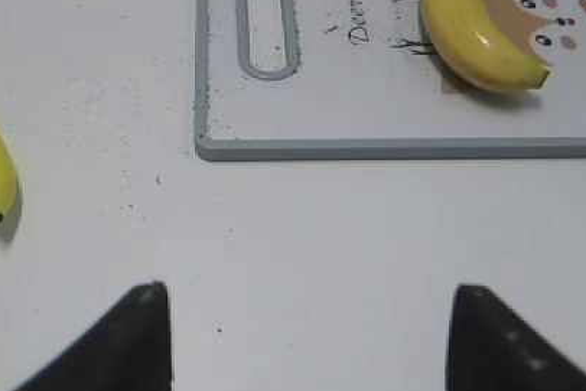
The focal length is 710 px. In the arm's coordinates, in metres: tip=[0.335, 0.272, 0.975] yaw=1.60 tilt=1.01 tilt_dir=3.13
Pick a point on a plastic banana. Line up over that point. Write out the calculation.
Plastic banana: at (475, 7)
Going straight down, the gripper lands: below the picture
Gap right in the picture ≈ 0.121 m
Gap up in the picture ≈ 0.293 m
Picture right, in the arm's axes = (cos(yaw), sin(yaw)) = (cos(1.60), sin(1.60)) = (-0.029, 1.000)
Picture up, in the arm's axes = (-sin(yaw), cos(yaw)) = (-1.000, -0.029)
Move = gap right × picture right + gap up × picture up = 0.121 × (-0.029, 1.000) + 0.293 × (-1.000, -0.029) = (-0.297, 0.113) m
New position = tip + move = (0.335, 0.272) + (-0.297, 0.113) = (0.038, 0.385) m
Length of the move = √((-0.297)² + 0.113²) = 0.318 m
Lined up already (within 0.02 m)? 0.318 ≥ 0.02, so no
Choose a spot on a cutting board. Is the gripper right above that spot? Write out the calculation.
Cutting board: at (308, 121)
Going straight down, the gripper lands: below the picture
Gap right in the picture ≈ 0.019 m
Gap up in the picture ≈ 0.227 m
Picture right, in the arm's axes = (cos(yaw), sin(yaw)) = (cos(1.60), sin(1.60)) = (-0.029, 1.000)
Picture up, in the arm's axes = (-sin(yaw), cos(yaw)) = (-1.000, -0.029)
Move = gap right × picture right + gap up × picture up = 0.019 × (-0.029, 1.000) + 0.227 × (-1.000, -0.029) = (-0.228, 0.012) m
New position = tip + move = (0.335, 0.272) + (-0.228, 0.012) = (0.107, 0.284) m
Length of the move = √((-0.228)² + 0.012²) = 0.228 m
Lined up (within 0.02 m)? 0.228 ≥ 0.02, so no
